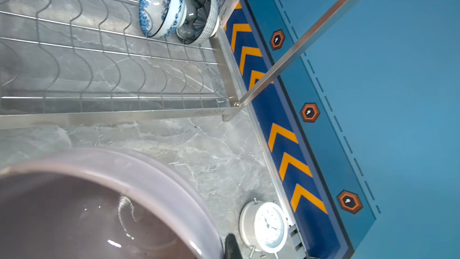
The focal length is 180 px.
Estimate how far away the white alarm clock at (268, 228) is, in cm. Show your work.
Actual size ≈ 9.7 cm
Endpoints: (238, 229), (288, 228)
Apparent size = sqrt((288 - 238)^2 + (229 - 228)^2) = 50 px
Distance from the camera = focal length * actual size / apparent size = 180 * 9.7 / 50 = 34.9 cm
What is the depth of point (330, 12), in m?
0.213
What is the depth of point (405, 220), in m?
0.314
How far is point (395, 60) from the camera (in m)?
0.295
